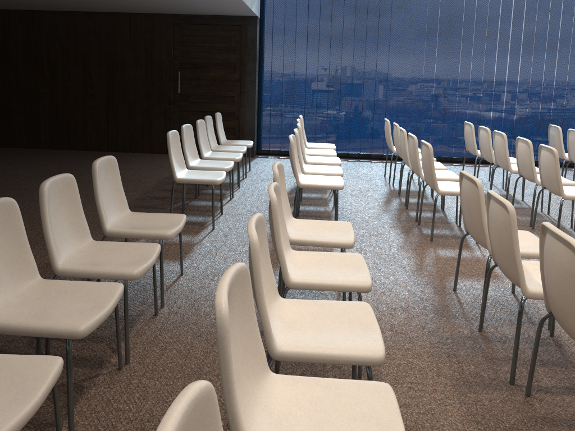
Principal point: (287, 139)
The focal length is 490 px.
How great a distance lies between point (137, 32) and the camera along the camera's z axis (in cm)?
855

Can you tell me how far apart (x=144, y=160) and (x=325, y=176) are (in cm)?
416

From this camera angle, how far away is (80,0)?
7235mm

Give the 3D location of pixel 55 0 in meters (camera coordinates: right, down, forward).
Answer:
(-3.45, -2.06, 7.32)

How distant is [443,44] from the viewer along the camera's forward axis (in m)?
8.54

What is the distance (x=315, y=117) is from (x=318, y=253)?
6.12m

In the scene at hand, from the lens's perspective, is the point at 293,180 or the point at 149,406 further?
the point at 293,180

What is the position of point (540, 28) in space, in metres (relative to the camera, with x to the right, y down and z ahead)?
(4.33, -1.89, 8.41)

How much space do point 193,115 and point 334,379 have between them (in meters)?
7.44

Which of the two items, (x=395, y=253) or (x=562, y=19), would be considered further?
(x=562, y=19)

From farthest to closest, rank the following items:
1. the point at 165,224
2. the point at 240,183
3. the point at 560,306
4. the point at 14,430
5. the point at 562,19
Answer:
the point at 562,19 > the point at 240,183 > the point at 165,224 > the point at 560,306 > the point at 14,430

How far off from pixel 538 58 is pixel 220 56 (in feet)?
18.0

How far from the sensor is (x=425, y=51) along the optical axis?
854 centimetres

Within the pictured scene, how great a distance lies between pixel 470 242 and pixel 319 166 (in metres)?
1.77

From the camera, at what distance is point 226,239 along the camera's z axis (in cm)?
441

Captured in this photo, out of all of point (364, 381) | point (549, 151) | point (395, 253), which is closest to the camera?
point (364, 381)

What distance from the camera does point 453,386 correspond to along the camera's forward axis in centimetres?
240

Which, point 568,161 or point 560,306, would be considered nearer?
point 560,306

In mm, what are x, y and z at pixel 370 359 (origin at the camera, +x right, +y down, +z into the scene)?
(305, 805, 1801)

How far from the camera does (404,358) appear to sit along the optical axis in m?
2.62

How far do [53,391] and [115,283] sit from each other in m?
0.61

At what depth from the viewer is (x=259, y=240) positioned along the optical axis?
6.88ft

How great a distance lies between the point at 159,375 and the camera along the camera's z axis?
2411mm
